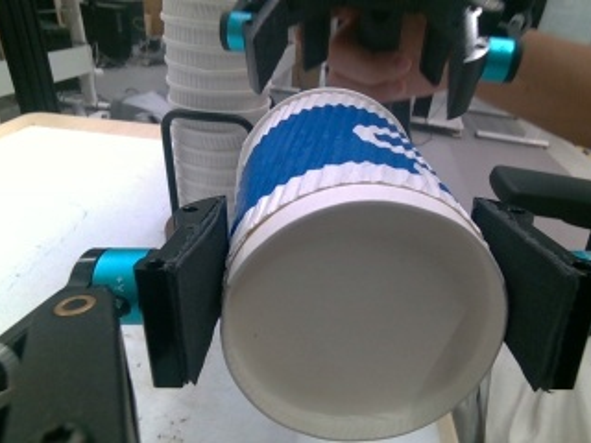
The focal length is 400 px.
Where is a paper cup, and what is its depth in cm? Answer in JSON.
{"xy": [364, 309], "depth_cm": 7.4}
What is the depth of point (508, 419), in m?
0.304
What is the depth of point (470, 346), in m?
0.077
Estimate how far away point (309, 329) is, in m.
0.076
